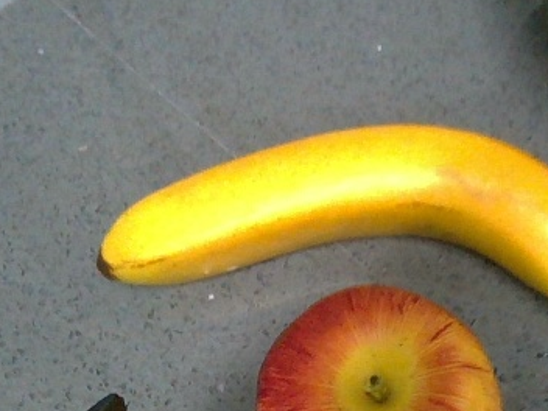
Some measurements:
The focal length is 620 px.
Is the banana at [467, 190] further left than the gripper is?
no

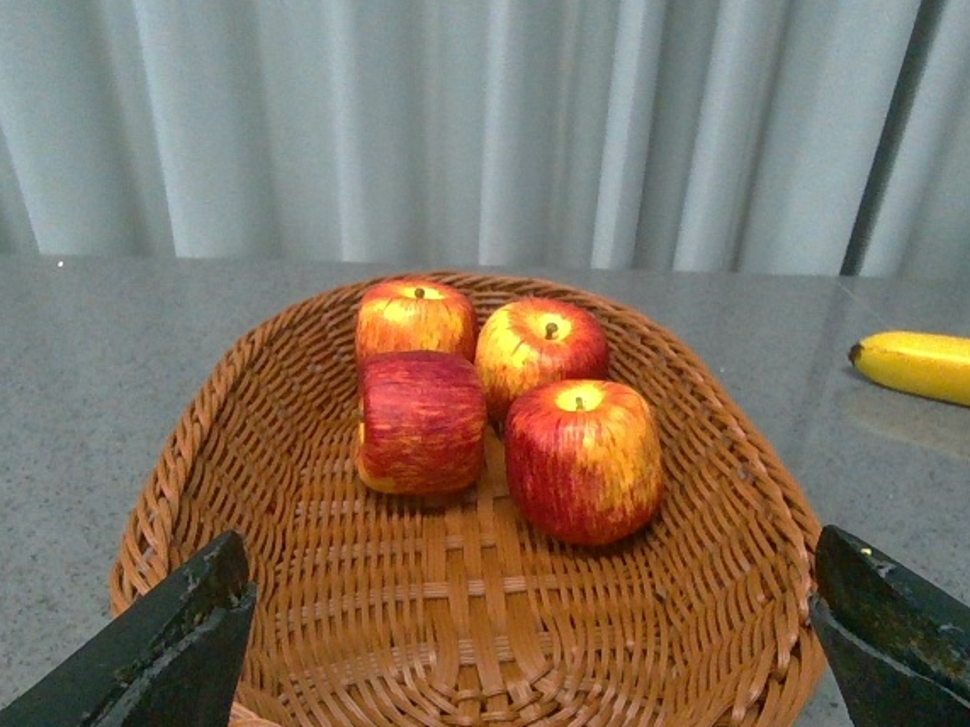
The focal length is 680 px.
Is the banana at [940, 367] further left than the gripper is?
no

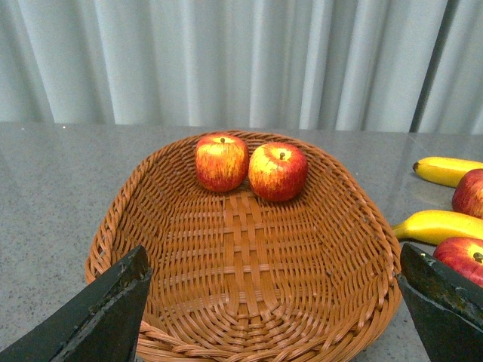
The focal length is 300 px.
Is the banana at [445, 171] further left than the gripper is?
no

